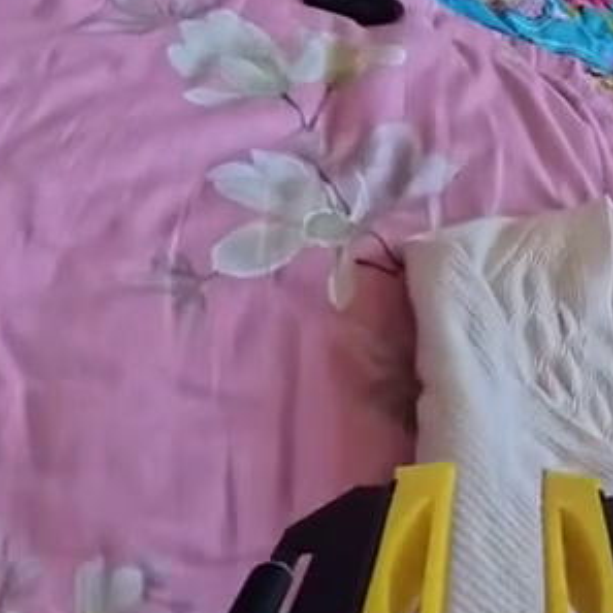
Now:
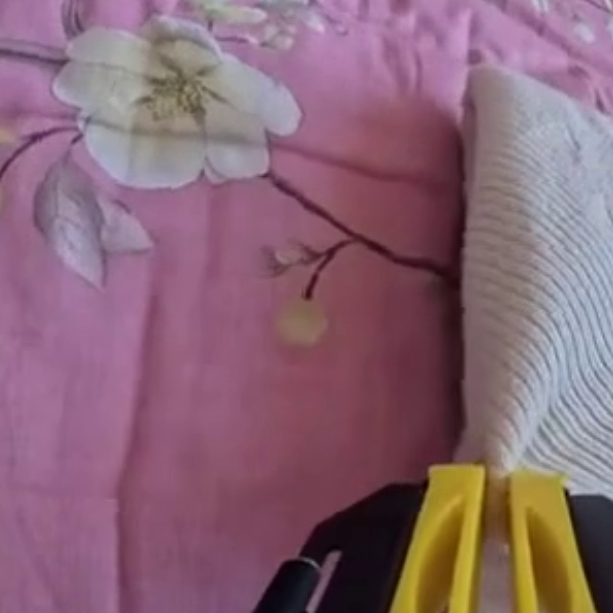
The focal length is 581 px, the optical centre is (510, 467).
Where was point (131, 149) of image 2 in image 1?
out of view
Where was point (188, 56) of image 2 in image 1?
out of view
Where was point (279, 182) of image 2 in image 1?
out of view
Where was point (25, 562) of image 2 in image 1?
out of view
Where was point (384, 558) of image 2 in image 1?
on the gripper
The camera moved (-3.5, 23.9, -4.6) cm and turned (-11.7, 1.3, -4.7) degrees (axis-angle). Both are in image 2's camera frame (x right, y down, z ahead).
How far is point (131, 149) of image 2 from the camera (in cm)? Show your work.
Same point in image 1: out of view, so can't triangulate
Estimated depth ≈ 18.3 cm
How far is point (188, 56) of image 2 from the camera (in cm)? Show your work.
Same point in image 1: out of view, so can't triangulate
Estimated depth ≈ 19.4 cm
